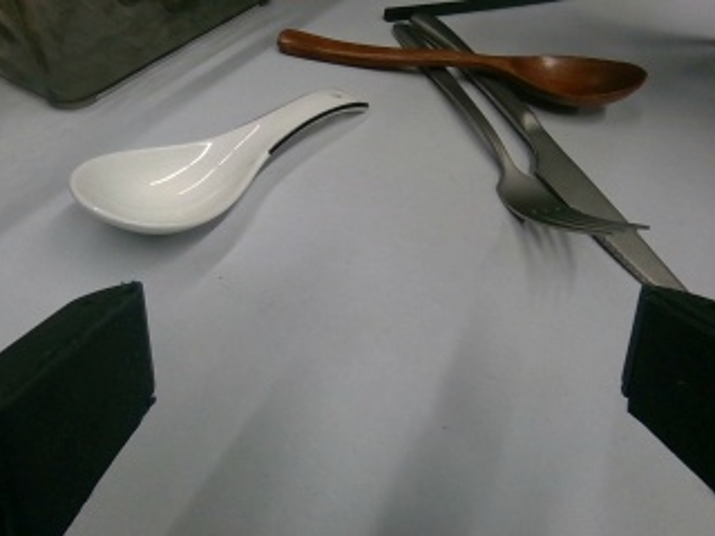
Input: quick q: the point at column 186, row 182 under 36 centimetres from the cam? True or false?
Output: true
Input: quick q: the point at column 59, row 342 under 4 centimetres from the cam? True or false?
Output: false
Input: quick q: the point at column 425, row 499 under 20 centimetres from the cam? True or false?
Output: true
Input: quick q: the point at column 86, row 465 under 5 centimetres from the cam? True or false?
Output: false
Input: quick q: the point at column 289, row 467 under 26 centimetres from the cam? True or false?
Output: true
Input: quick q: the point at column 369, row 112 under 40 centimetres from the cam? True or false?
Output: true
